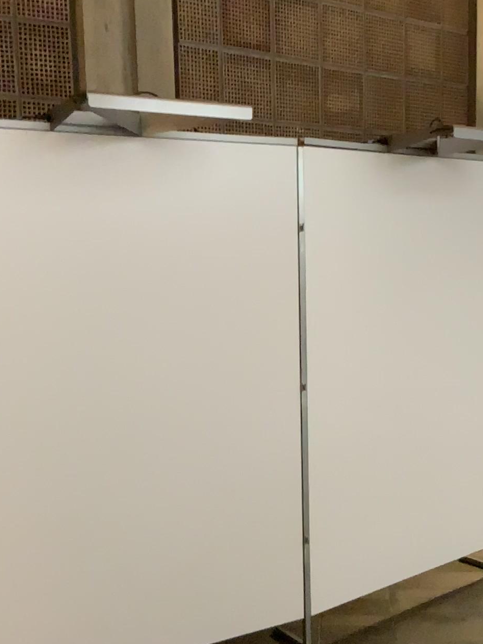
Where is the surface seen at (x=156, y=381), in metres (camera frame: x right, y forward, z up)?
(-0.29, 2.87, -0.21)

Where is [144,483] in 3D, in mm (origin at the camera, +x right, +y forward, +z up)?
(-332, 2869, -555)

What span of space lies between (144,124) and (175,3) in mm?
575

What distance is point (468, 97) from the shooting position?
13.4 ft

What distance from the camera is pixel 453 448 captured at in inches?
146

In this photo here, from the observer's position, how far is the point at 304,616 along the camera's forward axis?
3236mm

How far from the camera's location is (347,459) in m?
3.30

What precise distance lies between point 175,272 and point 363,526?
1.34 meters

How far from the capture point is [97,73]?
9.68ft

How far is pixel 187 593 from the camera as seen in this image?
117 inches

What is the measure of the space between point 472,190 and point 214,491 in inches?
70.3

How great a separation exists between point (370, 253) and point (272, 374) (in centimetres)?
65

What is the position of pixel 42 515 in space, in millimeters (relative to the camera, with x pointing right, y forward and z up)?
(-640, 2708, -622)

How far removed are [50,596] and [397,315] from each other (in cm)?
172

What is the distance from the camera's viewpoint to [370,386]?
3356 millimetres

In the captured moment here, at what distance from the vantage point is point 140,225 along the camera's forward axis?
2.80 metres

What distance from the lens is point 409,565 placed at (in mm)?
3574
